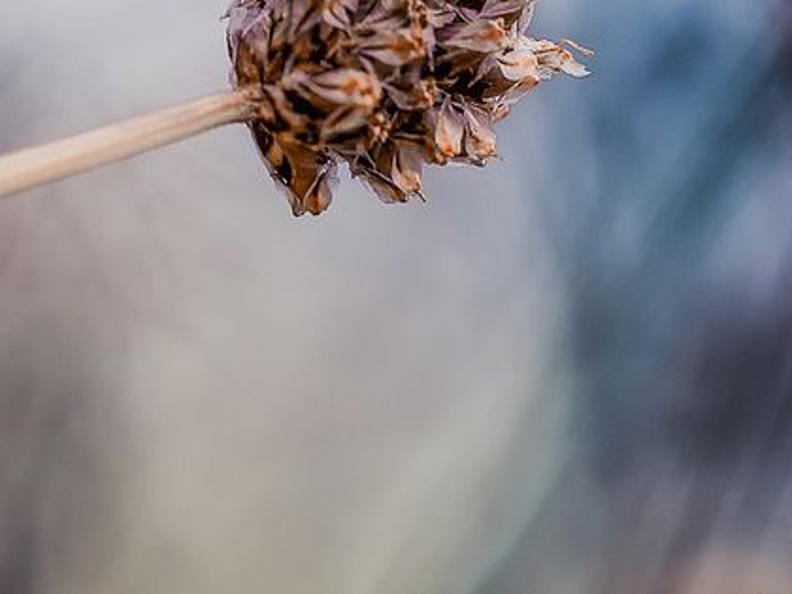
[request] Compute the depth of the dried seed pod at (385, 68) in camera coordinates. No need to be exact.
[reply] 6 centimetres or so.
